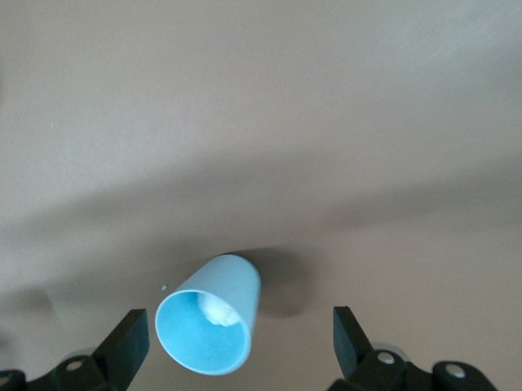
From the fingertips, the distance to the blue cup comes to 12.9 centimeters.
